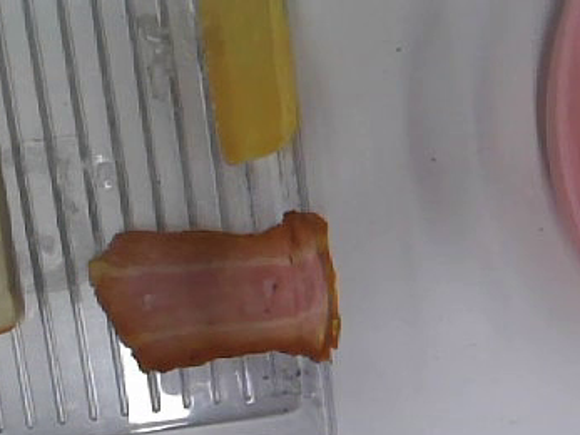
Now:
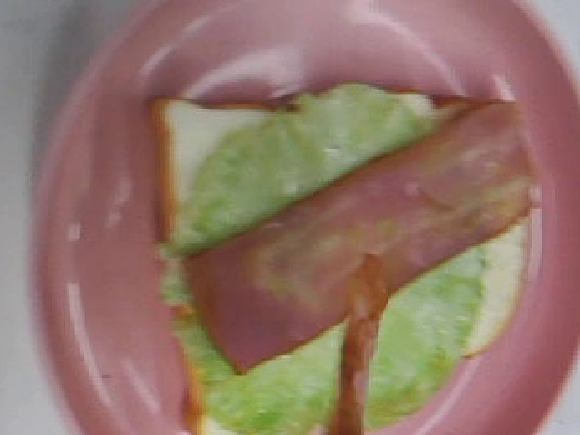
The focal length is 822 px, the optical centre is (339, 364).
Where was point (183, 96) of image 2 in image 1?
out of view
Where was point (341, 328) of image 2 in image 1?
out of view
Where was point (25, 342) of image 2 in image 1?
[527, 192]
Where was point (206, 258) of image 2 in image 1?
out of view
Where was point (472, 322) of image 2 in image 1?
out of view
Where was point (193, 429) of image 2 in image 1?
out of view
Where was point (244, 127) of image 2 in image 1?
out of view
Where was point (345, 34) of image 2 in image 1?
out of view
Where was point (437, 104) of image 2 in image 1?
out of view
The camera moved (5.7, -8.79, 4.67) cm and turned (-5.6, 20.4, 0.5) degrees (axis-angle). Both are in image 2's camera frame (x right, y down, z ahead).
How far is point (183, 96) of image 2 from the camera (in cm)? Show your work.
In image 1: out of view, so can't triangulate
Depth by eye ≈ 25.4 cm
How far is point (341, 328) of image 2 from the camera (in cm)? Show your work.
In image 1: out of view, so can't triangulate
Depth by eye ≈ 27.2 cm
